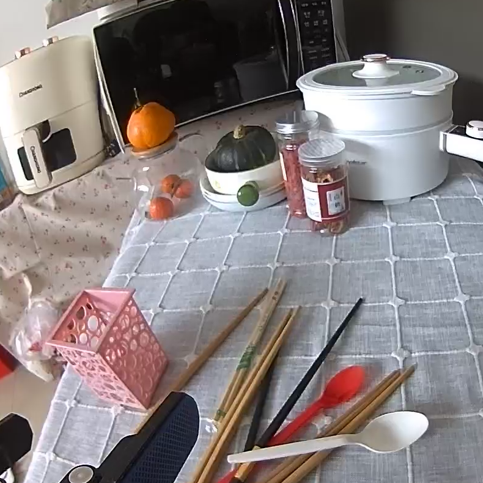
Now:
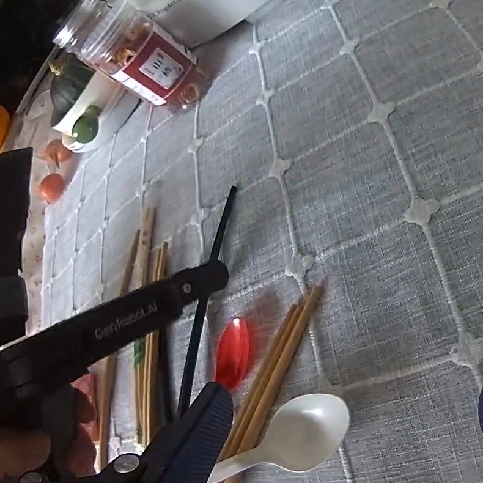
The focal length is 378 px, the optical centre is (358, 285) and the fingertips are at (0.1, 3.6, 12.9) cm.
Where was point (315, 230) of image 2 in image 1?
[413, 340]
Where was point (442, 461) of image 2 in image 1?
[467, 462]
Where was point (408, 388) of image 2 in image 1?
[454, 424]
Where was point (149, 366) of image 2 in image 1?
[256, 375]
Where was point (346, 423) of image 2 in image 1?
[424, 430]
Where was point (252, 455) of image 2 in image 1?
[351, 437]
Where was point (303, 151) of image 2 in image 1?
[413, 300]
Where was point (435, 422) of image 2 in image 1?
[466, 442]
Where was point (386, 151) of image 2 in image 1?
[461, 318]
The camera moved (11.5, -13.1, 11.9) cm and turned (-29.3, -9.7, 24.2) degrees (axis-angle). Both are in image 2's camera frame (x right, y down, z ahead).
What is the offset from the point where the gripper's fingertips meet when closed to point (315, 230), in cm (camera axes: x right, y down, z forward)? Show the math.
In image 1: (413, 340)
Lens distortion: small
With the camera's turn undone = (413, 340) rotated by (29.3, 9.7, -24.2) degrees = (463, 96)
Disparity in x = 463 − 315 = 148 px
Pixels from centre = 463 − 358 = 105 px
Depth = (focal length × move right − pixels from centre × move ahead) / disparity = (378 × 11.5 − 105 × 11.9) / 148 = (4347 − 1249.5) / 148 = 3097.5 / 148 = 20.9 cm
Right of the camera = (x − centre x) × depth / focal length = (315 − 358) × 20.9 / 378 = -2.4 cm
Down from the camera = (y − centre y) × depth / focal length = (230 − 285) × 20.9 / 378 = -3.0 cm
Offset = (right, down, depth) − fingertips = (-2.4, -3.0, 20.9) − (0.1, 3.6, 12.9) = (-2.5, -6.6, 8.0) cm
Would the fingertips close on that exact spot? no
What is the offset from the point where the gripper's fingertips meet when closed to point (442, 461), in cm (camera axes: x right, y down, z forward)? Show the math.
In image 1: (467, 462)
Lens distortion: significant, but it mostly cancels in the depth
With the camera's turn undone = (467, 462) rotated by (29.3, 9.7, -24.2) degrees = (554, 194)
Disparity in y = 194 − 461 = -267 px
Pixels from centre = 194 − 285 = -91 px
Depth = (focal length × move down − pixels from centre × move ahead) / disparity = (378 × (-13.1) − (-91) × 11.9) / (-267) = (-4951.8 − (-1082.9)) / (-267) = -3868.9 / (-267) = 14.5 cm
Right of the camera ≈ 3.6 cm
Down from the camera ≈ 7.4 cm
Offset = (right, down, depth) − fingertips = (3.6, 7.4, 14.5) − (0.1, 3.6, 12.9) = (3.5, 3.8, 1.6) cm
Would the fingertips close on that exact spot? no
